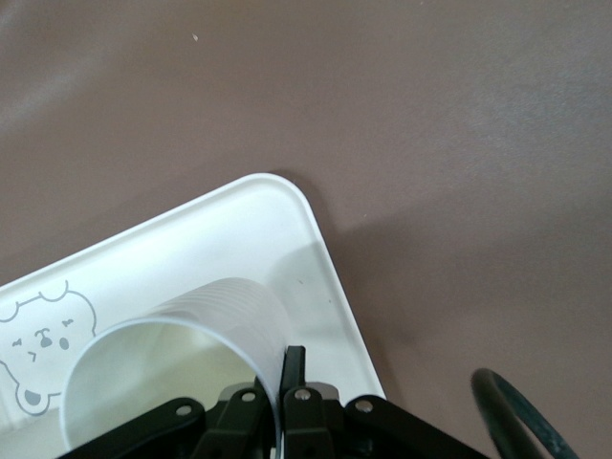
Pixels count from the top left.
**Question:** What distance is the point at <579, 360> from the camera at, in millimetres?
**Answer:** 215 millimetres

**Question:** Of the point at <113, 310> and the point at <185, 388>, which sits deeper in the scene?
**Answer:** the point at <113, 310>

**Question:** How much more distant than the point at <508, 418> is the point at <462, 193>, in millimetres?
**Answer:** 83 millimetres

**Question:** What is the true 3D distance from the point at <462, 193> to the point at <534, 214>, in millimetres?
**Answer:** 42 millimetres

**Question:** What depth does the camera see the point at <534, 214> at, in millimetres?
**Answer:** 215 millimetres

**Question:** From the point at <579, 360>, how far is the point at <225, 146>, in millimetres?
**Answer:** 255 millimetres

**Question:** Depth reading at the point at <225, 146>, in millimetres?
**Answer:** 249 millimetres

